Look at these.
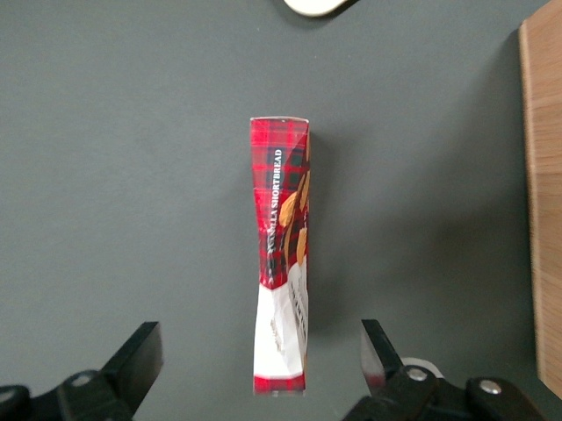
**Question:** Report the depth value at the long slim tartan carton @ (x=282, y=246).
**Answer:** 24.1 cm

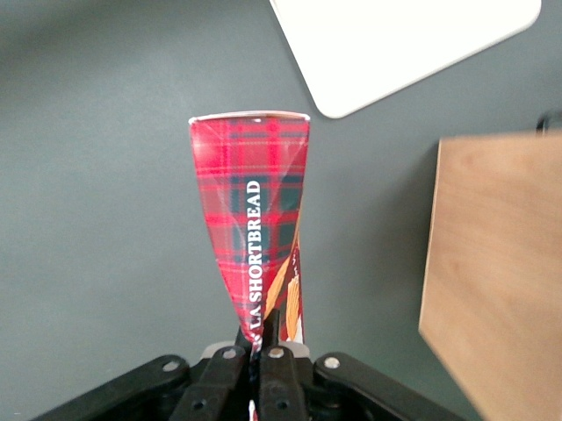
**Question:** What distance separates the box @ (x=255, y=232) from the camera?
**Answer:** 11.6 cm

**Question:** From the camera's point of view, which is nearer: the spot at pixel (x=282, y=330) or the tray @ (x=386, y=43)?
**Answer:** The spot at pixel (x=282, y=330)

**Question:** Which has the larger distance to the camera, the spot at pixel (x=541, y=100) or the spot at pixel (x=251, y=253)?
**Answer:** The spot at pixel (x=541, y=100)

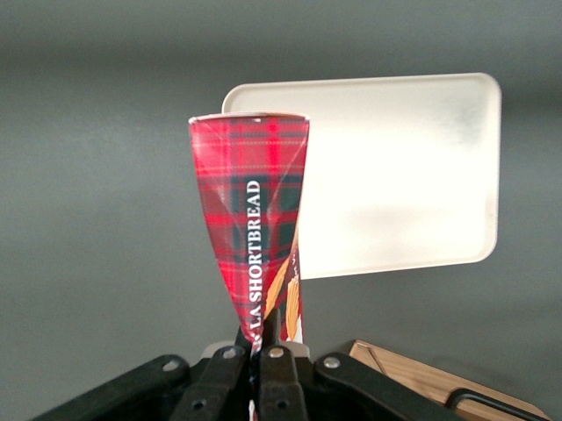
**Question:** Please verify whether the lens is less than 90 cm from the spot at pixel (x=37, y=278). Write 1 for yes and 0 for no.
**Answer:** 1

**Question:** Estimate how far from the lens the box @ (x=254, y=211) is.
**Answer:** 11.5 cm

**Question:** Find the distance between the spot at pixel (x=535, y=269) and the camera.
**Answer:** 51.6 cm

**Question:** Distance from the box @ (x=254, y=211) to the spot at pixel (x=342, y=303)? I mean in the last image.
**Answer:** 41.8 cm

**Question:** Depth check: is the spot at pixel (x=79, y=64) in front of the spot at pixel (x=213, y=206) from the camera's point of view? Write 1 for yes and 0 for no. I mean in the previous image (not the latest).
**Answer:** 0

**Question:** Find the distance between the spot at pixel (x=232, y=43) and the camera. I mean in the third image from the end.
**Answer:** 32.5 cm

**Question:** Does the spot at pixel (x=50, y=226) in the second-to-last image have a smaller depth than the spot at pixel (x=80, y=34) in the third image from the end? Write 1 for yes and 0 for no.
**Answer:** 0

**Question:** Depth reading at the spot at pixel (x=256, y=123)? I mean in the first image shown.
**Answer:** 23.3 cm

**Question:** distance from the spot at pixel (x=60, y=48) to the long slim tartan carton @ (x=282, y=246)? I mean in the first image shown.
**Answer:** 30.0 cm

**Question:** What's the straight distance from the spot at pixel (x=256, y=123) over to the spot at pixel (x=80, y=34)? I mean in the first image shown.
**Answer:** 23.2 cm

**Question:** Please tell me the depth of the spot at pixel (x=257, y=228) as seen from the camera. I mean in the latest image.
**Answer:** 11.6 cm

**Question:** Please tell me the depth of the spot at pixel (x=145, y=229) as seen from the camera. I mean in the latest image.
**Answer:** 46.2 cm

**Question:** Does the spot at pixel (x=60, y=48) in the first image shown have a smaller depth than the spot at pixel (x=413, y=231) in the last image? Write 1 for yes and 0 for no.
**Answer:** 1

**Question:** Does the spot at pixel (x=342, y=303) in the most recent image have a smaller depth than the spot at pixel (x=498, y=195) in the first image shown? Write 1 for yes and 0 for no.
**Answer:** 0

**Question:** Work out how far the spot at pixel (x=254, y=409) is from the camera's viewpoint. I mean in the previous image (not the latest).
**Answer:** 11.9 cm

